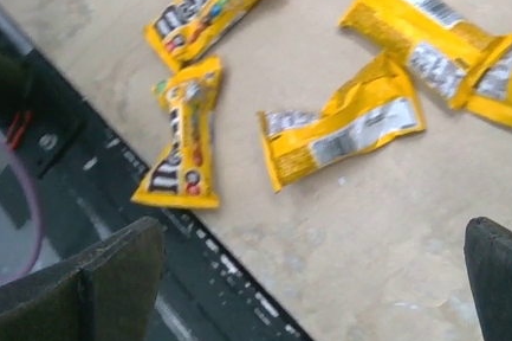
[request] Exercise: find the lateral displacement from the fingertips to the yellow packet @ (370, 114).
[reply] About 1.5 in right.
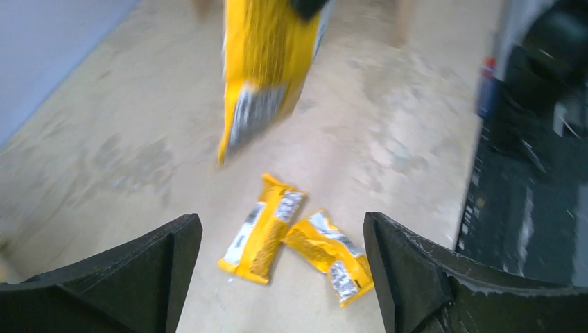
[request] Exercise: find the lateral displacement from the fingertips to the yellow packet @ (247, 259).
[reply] About 2.0 in left.
